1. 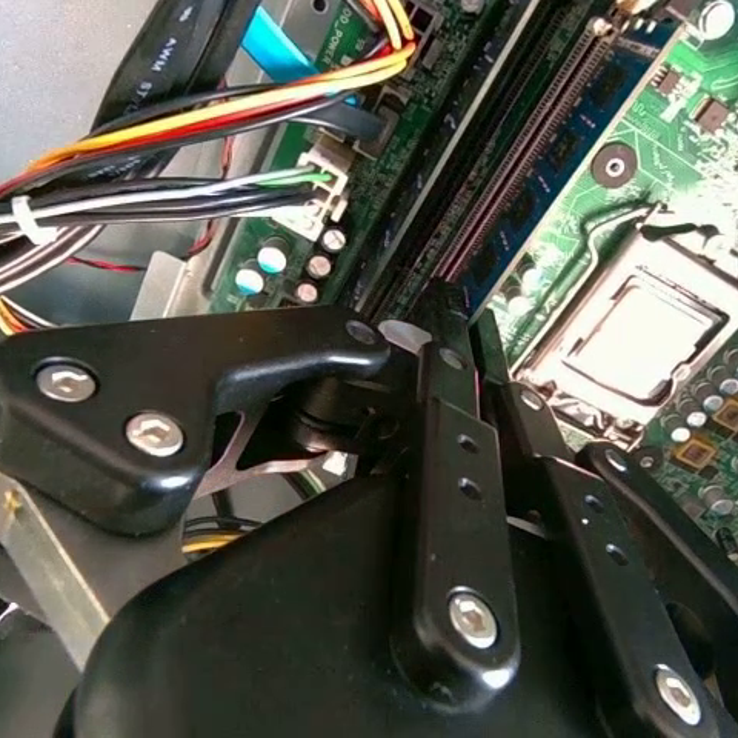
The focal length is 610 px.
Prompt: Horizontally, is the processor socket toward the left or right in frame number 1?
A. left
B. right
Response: B

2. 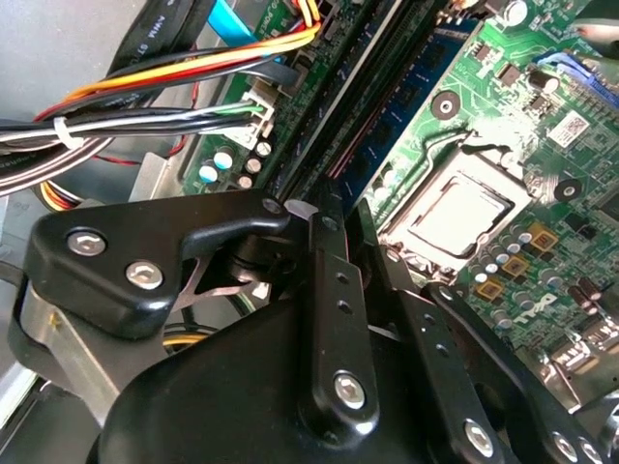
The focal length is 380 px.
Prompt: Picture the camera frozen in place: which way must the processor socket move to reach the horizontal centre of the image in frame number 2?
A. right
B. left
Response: B

